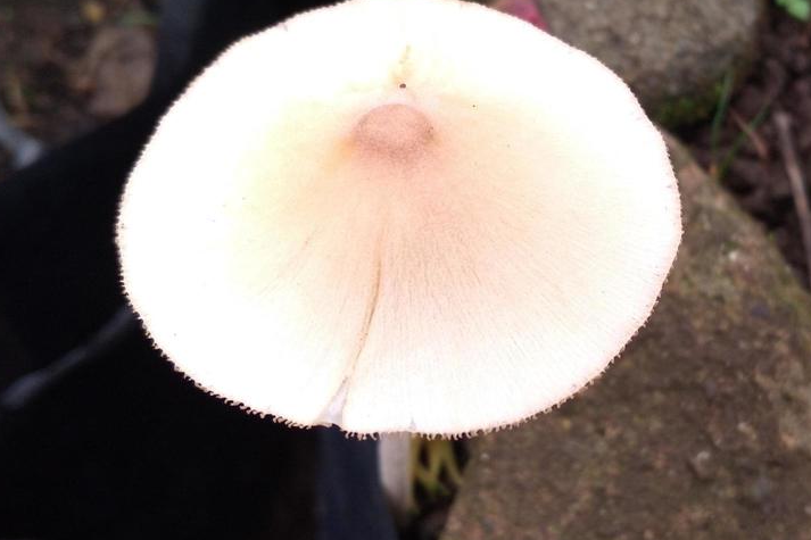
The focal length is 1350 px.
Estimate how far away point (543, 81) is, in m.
0.215
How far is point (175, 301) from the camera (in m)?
0.199
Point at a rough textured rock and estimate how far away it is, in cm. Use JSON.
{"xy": [690, 529], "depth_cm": 25.2}
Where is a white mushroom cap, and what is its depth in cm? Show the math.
Location: (397, 221)
Opposite edges: (116, 239), (678, 204)
Span in pixels = sqrt((678 - 116)^2 + (239 - 204)^2) = 563 px
True span ≈ 8.5 cm
Depth = focal length * true span / span in pixels = 1350 * 8.5 / 563 = 20.4 cm
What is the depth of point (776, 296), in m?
0.262
